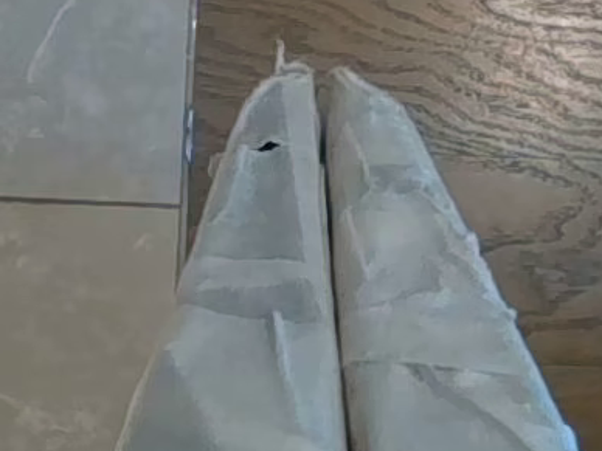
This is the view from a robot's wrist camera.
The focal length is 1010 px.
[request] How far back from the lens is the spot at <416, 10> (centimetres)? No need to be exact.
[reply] 64 centimetres
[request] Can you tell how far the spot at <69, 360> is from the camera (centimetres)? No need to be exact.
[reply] 61 centimetres
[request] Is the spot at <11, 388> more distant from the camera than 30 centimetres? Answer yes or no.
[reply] yes
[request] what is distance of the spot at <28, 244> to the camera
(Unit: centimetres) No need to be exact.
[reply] 61 centimetres
